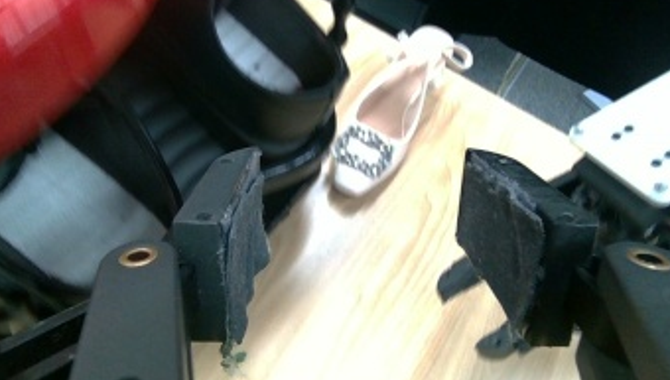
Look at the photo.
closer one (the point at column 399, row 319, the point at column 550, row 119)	The point at column 399, row 319
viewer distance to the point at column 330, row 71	12.3 inches
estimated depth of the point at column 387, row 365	14.4 inches
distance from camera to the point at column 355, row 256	16.1 inches
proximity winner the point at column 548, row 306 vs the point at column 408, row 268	The point at column 548, row 306
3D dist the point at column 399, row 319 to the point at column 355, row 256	2.7 inches
